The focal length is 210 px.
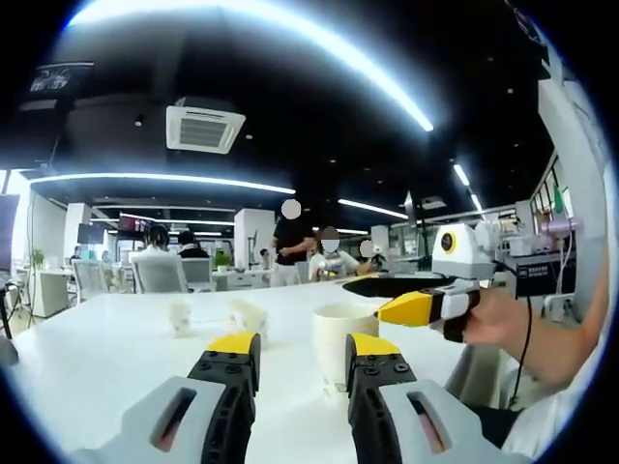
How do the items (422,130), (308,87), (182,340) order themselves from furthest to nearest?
(422,130), (308,87), (182,340)

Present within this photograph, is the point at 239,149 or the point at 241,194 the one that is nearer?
the point at 239,149

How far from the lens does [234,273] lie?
8.642ft

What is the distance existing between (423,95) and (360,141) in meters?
1.256

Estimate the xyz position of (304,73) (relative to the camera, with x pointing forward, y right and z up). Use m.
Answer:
(1.524, -0.043, 1.672)

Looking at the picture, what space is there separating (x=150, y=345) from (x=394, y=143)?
3.454 meters

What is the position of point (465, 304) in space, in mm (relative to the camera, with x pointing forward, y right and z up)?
(156, 160, -63)

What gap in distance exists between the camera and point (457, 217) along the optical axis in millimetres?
4723

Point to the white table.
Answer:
(97,358)

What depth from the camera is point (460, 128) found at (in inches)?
80.52

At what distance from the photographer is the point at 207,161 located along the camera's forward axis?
296.8 centimetres

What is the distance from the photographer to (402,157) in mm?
3096

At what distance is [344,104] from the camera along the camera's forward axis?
1990 mm

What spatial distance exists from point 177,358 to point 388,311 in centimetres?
36.8

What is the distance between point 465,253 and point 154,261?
1517 millimetres

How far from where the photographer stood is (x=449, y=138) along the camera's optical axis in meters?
2.369

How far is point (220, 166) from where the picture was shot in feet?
10.461
